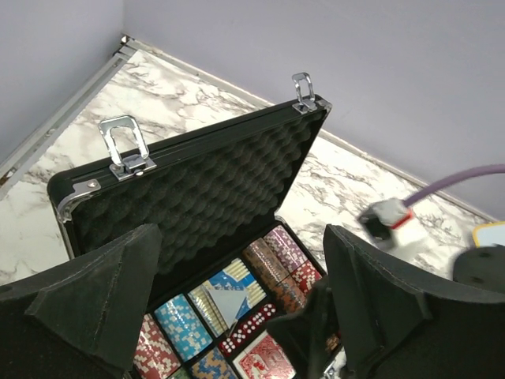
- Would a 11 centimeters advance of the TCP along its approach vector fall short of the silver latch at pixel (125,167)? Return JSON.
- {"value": false}
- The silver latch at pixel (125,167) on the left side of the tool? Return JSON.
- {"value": true}
